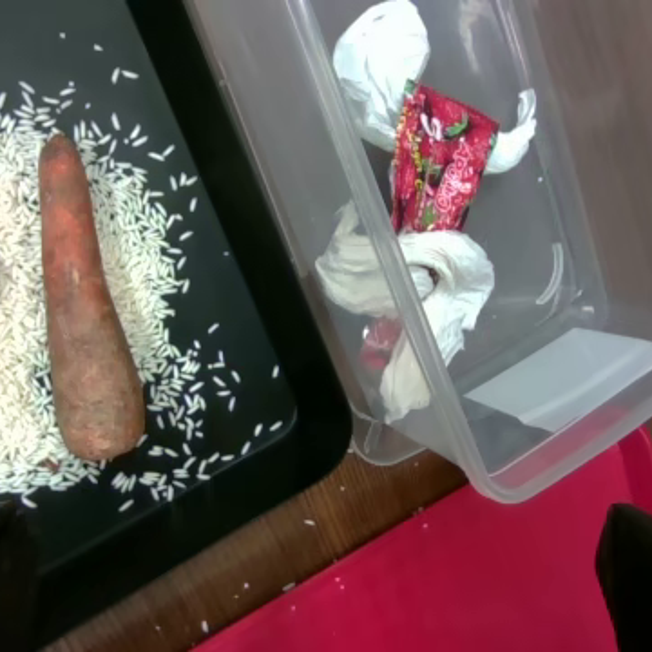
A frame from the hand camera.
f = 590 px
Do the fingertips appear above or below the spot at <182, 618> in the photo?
The fingertips appear above the spot at <182, 618> in the photo.
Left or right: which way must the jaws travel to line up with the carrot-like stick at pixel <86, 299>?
I'd say left.
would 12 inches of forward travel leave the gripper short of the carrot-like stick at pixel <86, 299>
No
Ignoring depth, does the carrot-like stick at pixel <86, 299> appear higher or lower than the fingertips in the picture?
In the picture, the carrot-like stick at pixel <86, 299> appears higher than the fingertips.
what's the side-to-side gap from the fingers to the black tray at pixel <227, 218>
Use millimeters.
I'd say 40 millimeters left.
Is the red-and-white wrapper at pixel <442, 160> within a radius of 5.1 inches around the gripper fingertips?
No
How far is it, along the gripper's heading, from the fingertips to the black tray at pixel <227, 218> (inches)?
Something like 7.4 inches.
